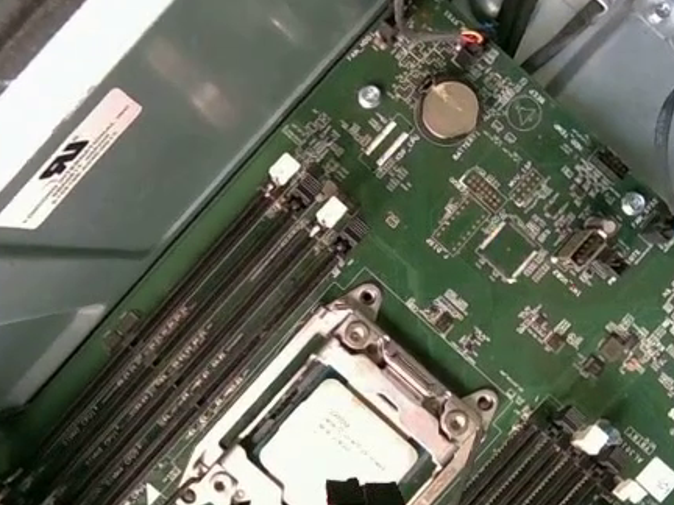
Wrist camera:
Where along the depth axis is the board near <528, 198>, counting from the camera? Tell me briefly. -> From where the picture was taken, the board near <528, 198> is about 219 millimeters away.
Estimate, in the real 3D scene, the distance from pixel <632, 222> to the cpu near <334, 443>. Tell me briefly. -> From pixel <632, 222> to the cpu near <334, 443> it is 131 millimeters.
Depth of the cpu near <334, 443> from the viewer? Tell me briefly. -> The cpu near <334, 443> has a depth from the camera of 208 millimeters.
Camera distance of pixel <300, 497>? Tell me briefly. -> The camera sees pixel <300, 497> at a depth of 208 millimeters.
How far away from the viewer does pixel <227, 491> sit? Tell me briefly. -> In camera coordinates, pixel <227, 491> has a depth of 207 millimeters.
